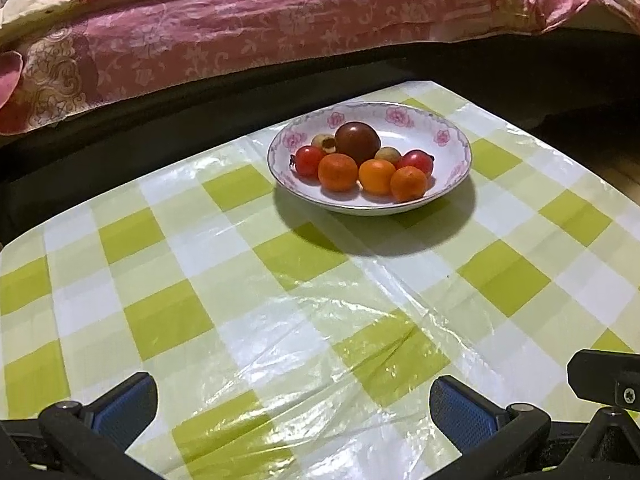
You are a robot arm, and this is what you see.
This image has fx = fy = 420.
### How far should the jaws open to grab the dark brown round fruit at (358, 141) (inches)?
The dark brown round fruit at (358, 141): about 1.6 in.

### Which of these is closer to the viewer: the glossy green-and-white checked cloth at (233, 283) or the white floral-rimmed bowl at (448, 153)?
The glossy green-and-white checked cloth is closer to the camera.

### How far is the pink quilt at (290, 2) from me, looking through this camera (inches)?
It's about 15.6 in away.

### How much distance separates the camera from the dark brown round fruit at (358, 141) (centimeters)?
About 35.6 cm.

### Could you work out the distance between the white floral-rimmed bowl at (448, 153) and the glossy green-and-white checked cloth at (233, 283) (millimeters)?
About 228 mm, straight-line.

